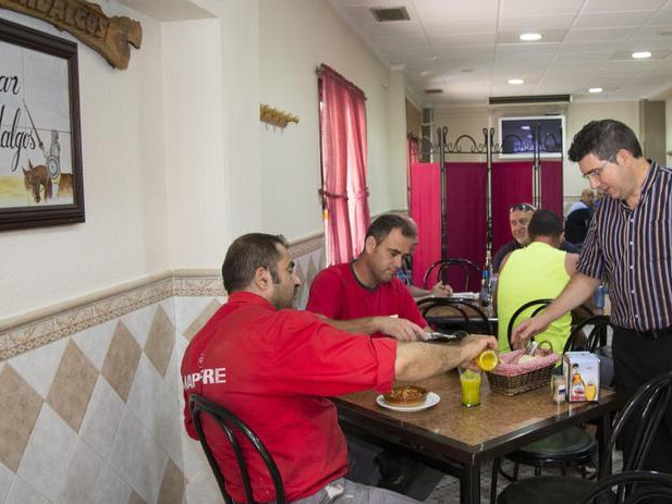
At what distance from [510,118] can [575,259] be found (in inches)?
361

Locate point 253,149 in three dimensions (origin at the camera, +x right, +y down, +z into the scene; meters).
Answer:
(-0.33, -0.41, 2.91)

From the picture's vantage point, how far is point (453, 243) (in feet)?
23.1

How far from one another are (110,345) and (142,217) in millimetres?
476

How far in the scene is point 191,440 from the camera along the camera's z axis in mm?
2837

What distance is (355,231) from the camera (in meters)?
5.53

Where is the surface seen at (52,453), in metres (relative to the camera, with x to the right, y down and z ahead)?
(-0.80, 0.57, 2.08)

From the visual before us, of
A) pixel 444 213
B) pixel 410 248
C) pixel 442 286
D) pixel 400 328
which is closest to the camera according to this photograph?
pixel 400 328

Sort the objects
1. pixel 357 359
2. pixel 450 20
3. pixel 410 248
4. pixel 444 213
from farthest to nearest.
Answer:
1. pixel 444 213
2. pixel 450 20
3. pixel 410 248
4. pixel 357 359

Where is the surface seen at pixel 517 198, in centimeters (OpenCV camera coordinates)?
(181, -53, 703)

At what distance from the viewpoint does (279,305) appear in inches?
77.5

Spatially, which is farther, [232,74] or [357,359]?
[232,74]

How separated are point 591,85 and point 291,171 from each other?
7.02 meters

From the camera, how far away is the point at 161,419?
271 centimetres

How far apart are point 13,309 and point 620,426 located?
1.61 meters

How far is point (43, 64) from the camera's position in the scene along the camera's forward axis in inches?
80.6

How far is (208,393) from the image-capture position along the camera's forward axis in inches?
68.9

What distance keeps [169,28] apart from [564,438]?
2.07m

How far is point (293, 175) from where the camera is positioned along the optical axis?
13.7 ft

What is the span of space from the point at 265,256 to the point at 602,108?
1097cm

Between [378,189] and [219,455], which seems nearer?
[219,455]

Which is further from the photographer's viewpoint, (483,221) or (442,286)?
(483,221)

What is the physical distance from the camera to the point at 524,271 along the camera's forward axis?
3353 millimetres
